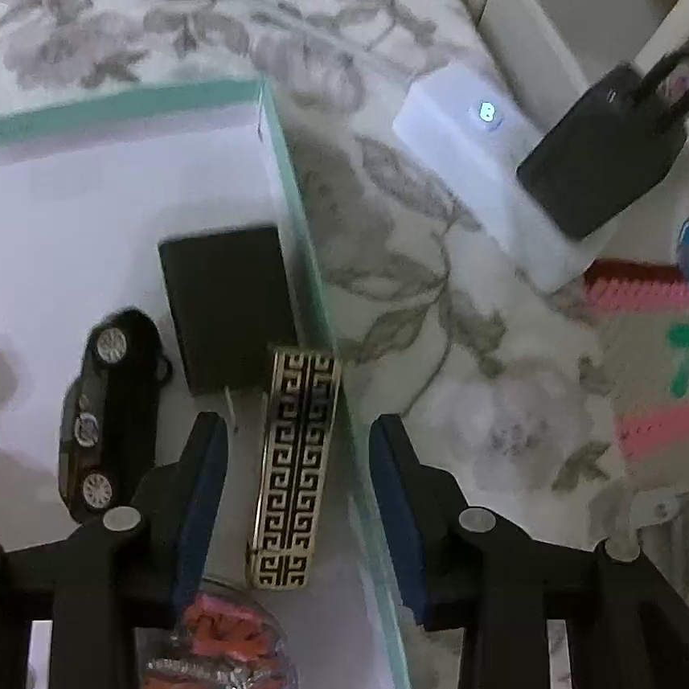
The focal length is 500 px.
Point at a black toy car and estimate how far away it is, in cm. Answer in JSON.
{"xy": [108, 413], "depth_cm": 13.8}
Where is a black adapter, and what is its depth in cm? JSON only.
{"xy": [603, 160], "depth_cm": 15.2}
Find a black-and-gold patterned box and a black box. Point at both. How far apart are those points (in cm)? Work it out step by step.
Black-and-gold patterned box: pixel (293, 466), depth ≈ 14.3 cm
Black box: pixel (233, 304), depth ≈ 16.1 cm
Offset across the image ≈ 5.2 cm
Depth offset = 16.1 - 14.3 = 1.8 cm
Distance = √(offset across the image² + depth offset²) = √(5.2² + 1.8²) = 5.5 cm
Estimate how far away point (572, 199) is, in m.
0.176
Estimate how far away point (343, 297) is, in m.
0.200
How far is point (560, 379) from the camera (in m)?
0.199
